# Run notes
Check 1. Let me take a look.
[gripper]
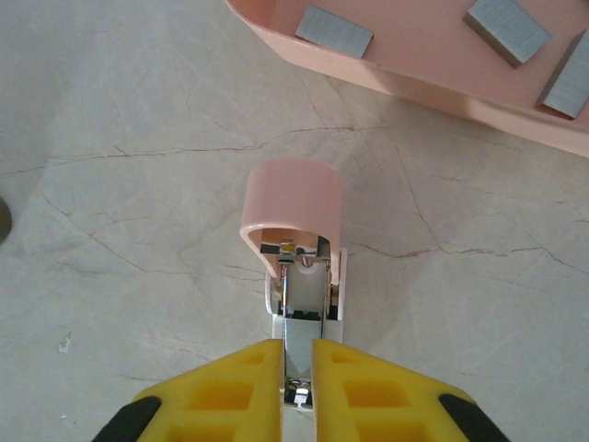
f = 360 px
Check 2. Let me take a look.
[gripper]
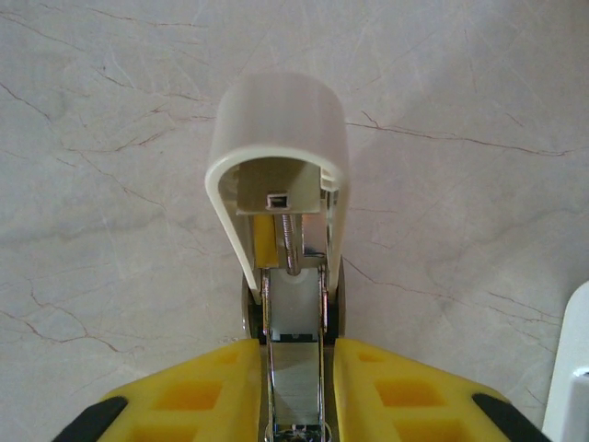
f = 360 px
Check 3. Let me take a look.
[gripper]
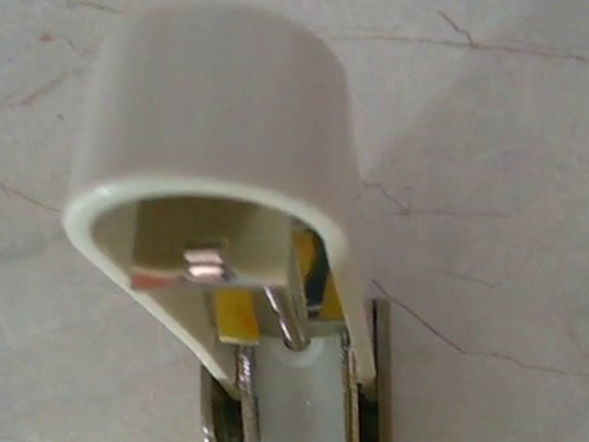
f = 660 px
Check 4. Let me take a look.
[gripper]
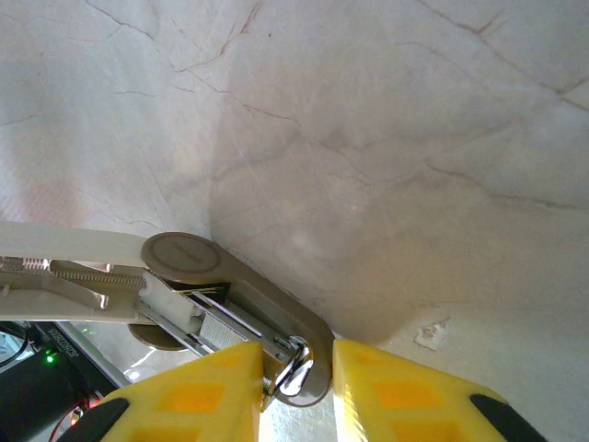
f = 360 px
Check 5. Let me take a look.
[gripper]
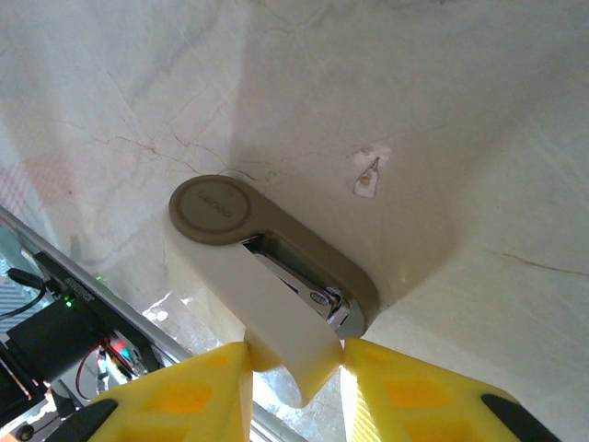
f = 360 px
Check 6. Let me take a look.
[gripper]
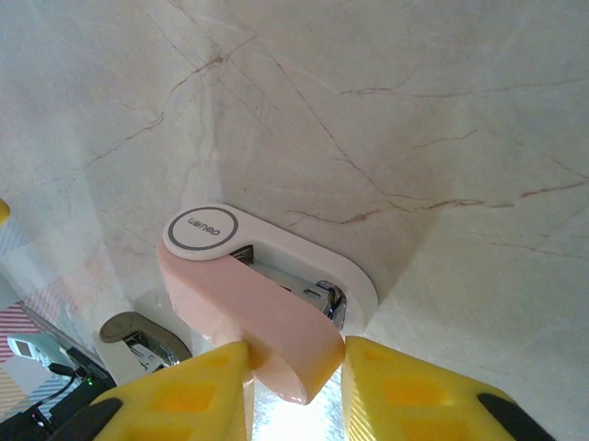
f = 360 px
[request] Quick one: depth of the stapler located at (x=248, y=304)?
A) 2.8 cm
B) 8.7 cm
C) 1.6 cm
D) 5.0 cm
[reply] B
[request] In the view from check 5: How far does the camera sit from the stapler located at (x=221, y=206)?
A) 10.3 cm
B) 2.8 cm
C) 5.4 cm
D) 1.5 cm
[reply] A
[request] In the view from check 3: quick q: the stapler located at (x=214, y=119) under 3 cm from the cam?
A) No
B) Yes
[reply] A
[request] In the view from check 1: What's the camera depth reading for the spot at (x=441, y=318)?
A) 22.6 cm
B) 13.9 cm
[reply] B
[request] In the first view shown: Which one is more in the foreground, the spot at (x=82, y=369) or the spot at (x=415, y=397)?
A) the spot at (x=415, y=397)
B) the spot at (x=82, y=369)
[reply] A
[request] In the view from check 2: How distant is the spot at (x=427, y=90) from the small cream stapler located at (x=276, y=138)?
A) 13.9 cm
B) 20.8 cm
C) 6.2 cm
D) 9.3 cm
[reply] D
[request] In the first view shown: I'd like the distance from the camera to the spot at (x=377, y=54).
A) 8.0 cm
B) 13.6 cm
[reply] B
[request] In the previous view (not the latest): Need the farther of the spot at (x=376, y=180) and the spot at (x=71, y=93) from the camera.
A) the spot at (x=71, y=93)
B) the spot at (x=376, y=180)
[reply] A
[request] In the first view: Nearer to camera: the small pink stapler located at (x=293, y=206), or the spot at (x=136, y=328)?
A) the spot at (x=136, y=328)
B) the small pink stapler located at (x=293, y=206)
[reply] B
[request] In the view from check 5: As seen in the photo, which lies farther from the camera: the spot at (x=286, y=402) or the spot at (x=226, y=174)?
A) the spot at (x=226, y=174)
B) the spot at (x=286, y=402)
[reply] A
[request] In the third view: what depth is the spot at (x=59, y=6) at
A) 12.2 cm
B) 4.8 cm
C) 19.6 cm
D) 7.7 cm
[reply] A
